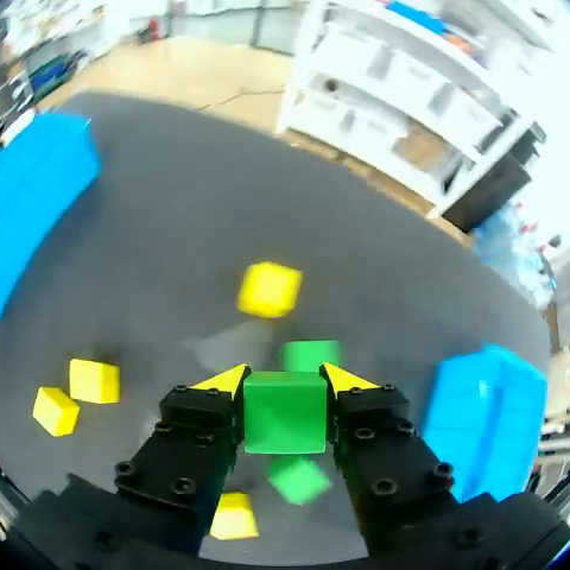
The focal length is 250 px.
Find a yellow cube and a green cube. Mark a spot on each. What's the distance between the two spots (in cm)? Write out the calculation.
Yellow cube: pixel (268, 291), depth ~ 17.9 cm
Green cube: pixel (284, 403), depth ~ 8.9 cm
Difference across the image ~ 4.2 cm
Depth difference = 17.9 - 8.9 = 9.0 cm
Total distance = sqrt(difference across the image**2 + depth difference**2) = sqrt(4.2**2 + 9.0**2) = 9.9 cm
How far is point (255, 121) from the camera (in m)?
1.369
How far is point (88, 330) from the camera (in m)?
0.159
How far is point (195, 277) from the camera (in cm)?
20.1
